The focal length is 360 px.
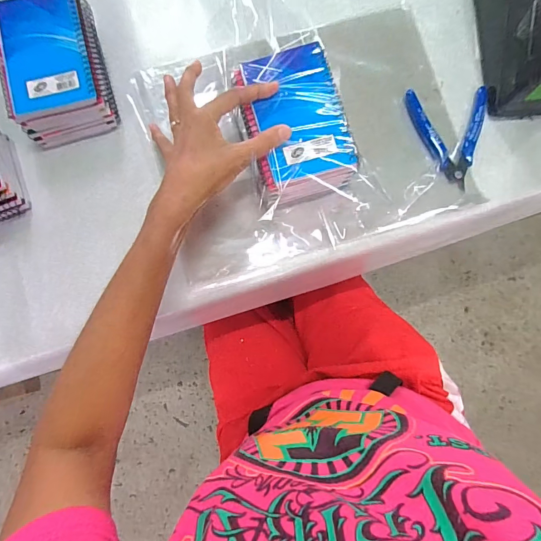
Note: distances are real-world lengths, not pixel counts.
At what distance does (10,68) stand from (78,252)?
187 mm

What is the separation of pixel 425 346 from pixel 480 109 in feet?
0.999

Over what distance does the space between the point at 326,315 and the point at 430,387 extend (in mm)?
171

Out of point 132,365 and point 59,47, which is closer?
point 132,365

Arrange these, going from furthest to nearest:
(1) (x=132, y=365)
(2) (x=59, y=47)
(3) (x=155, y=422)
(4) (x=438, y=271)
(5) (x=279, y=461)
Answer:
(4) (x=438, y=271), (3) (x=155, y=422), (2) (x=59, y=47), (1) (x=132, y=365), (5) (x=279, y=461)

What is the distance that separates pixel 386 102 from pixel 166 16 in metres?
0.272

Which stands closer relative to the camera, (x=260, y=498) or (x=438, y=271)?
(x=260, y=498)

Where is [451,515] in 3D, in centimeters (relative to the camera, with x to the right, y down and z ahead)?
(9.6, 13.1, 19.1)

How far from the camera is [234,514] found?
22.0 centimetres

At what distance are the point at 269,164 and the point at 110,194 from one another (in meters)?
0.183

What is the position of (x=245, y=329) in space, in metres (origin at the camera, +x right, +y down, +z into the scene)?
(-0.044, 0.099, 0.588)

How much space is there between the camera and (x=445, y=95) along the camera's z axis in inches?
17.03

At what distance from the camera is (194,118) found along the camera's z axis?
12.72 inches

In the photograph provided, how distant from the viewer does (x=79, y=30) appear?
14.44 inches

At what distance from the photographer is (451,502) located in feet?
0.635

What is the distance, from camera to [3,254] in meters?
0.375

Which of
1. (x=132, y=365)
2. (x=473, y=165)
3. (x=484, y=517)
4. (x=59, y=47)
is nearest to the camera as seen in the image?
(x=484, y=517)

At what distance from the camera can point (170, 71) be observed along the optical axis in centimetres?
42.0

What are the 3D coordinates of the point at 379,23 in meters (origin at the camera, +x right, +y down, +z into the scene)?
(0.122, -0.280, 0.445)

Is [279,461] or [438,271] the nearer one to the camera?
[279,461]

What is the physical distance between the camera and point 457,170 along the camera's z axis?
41.1 cm

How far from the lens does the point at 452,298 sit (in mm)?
1202

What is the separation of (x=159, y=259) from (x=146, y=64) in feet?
0.859
